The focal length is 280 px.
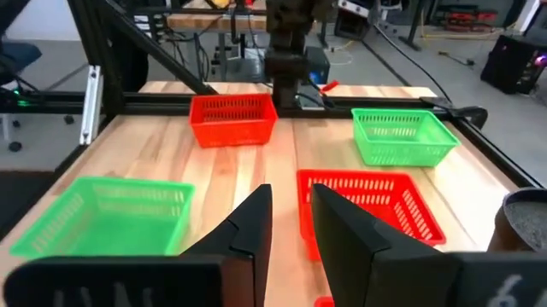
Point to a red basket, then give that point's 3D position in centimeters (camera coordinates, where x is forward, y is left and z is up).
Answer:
(375,200), at (39.2, -14.7, -6.5)

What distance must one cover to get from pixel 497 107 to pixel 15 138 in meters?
4.022

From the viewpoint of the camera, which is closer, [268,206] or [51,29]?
[268,206]

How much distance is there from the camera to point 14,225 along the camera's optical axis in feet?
1.164

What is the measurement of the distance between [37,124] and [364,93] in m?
2.371

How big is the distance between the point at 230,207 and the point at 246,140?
15.1cm

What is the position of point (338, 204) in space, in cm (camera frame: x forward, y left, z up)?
(8.5, -2.0, -1.5)

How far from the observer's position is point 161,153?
1.604ft

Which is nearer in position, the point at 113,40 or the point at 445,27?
the point at 113,40

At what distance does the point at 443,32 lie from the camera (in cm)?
451.3

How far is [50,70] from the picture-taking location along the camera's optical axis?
2.825 metres

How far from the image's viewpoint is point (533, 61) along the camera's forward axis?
271.2 centimetres

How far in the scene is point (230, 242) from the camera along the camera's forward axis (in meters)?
0.064

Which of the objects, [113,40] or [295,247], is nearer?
[295,247]

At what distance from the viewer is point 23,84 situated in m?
0.600

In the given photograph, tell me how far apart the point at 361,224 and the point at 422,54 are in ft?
15.296

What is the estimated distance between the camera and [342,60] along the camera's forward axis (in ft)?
11.654

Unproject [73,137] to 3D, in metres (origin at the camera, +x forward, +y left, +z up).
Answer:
(1.911, 1.366, 0.116)
